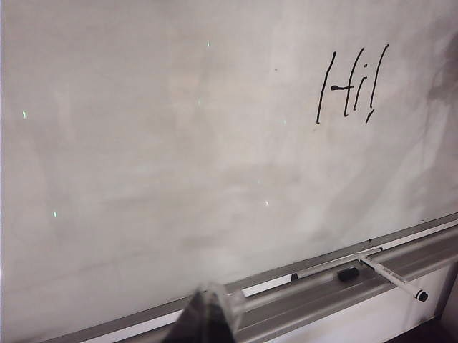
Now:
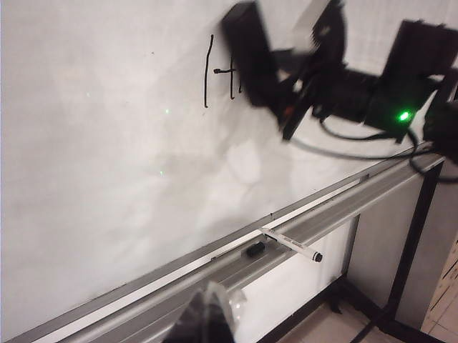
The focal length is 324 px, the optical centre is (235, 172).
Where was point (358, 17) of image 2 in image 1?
out of view
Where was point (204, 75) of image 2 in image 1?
[320, 91]
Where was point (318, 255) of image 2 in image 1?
[423, 294]
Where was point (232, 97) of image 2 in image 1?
[345, 114]
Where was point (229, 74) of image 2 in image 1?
[346, 91]
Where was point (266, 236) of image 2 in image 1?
[362, 262]
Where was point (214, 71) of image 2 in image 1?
[331, 87]
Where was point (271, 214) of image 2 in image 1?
[370, 240]
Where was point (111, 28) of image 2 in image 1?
[243, 47]
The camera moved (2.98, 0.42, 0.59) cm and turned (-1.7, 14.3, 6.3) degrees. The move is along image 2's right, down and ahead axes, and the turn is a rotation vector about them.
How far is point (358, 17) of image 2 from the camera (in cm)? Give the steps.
Same point in image 1: out of view, so can't triangulate
Estimated depth ≈ 55.6 cm
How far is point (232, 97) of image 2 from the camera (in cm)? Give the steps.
Same point in image 1: (345, 114)
Lens distortion: small
With the camera's turn undone = (345, 114) rotated by (1.7, -14.3, -6.3) degrees = (254, 100)
Disparity in x = 254 − 232 = 22 px
Pixels from centre = 254 − 235 = 19 px
Depth = (focal length × move right − pixels from centre × move ahead) / disparity = (324 × 2.98 − 19 × 0.59) / 22 = (965.52 − 11.21) / 22 = 954.31 / 22 = 43.4 cm
